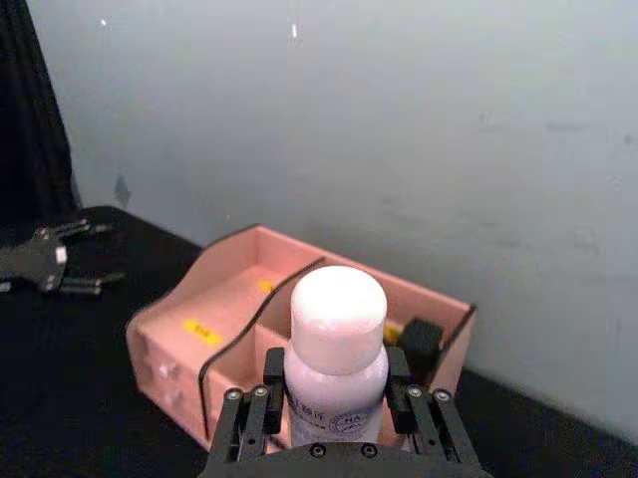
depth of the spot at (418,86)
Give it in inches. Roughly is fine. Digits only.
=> 16
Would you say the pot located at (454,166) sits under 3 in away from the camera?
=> No pot visible.
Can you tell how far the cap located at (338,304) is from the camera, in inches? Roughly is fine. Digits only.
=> 5
